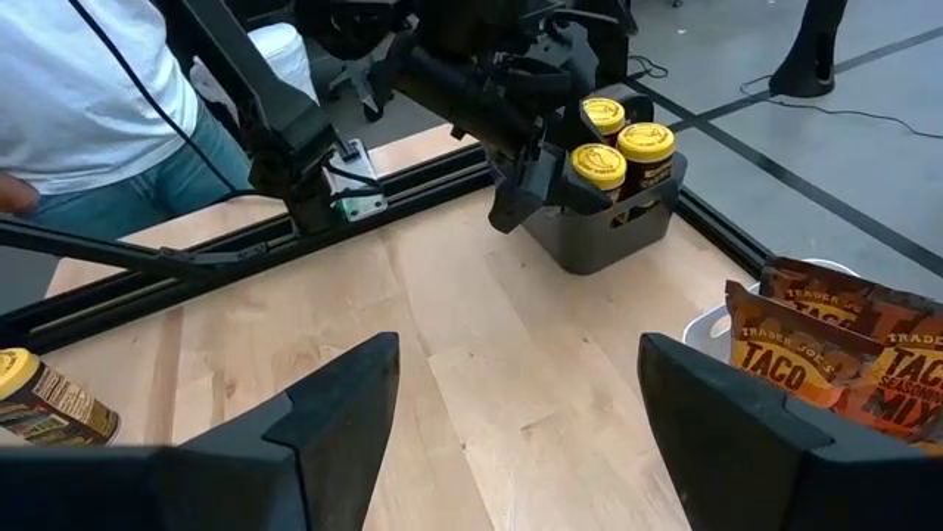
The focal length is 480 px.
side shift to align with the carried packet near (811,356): Right: 0.177 metres
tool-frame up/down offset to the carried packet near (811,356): Down: 0.083 metres
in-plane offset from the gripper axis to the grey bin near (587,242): Right: 0.092 metres and down: 0.076 metres
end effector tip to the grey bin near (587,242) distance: 0.340 metres
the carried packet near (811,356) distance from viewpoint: 0.263 metres
